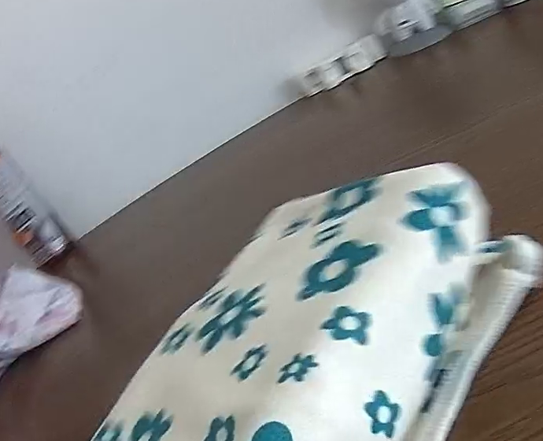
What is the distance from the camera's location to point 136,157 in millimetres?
764

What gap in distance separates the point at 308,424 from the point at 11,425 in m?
0.355

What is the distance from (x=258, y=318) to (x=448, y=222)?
0.072 m

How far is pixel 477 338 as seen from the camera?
18.8 centimetres

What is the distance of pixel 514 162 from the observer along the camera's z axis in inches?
12.79

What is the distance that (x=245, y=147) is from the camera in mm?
670

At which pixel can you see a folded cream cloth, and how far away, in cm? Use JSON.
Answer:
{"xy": [303, 356], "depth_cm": 15.9}

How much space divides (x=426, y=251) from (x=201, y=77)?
59.3 cm

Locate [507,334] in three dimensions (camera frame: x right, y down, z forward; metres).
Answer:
(0.092, 0.041, 0.214)

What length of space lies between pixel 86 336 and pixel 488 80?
0.391 meters

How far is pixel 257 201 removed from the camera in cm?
49.5

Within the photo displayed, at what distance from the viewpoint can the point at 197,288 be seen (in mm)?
415

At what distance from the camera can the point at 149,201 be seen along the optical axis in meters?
0.718

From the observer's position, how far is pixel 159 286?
46.4 cm

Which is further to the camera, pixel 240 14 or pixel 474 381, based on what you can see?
pixel 240 14

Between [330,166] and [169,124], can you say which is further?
[169,124]

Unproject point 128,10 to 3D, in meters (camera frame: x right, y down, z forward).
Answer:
(-0.173, -0.269, 0.691)

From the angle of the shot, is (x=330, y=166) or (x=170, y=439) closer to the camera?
(x=170, y=439)
